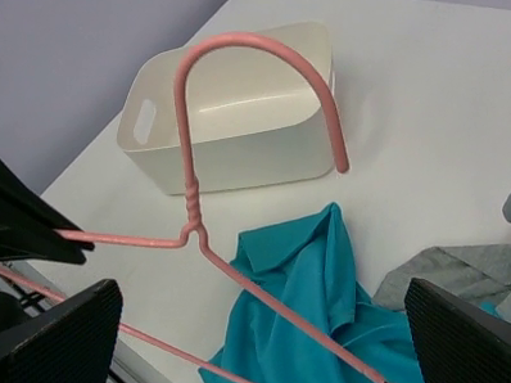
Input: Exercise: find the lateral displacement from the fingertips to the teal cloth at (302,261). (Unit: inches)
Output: right: 1.7in
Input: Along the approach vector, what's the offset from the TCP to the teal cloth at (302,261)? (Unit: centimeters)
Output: approximately 25.3cm
